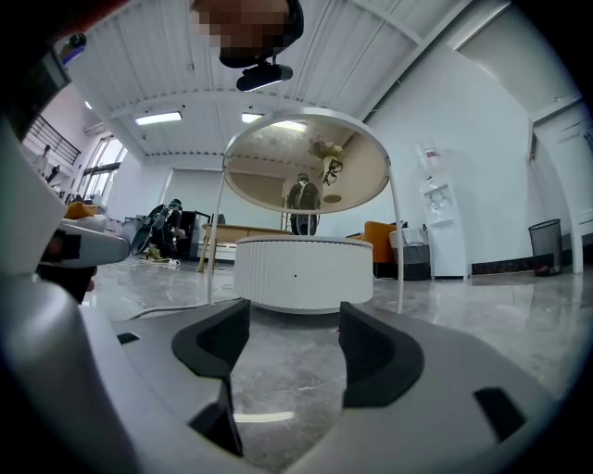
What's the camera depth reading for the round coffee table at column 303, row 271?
10.6 in
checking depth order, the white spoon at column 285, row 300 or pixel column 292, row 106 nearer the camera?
I'd need a view that shows the white spoon, and this one doesn't.
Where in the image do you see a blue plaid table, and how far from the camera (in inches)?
I don't see any blue plaid table in this image.
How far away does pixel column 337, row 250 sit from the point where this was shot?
11.0 in
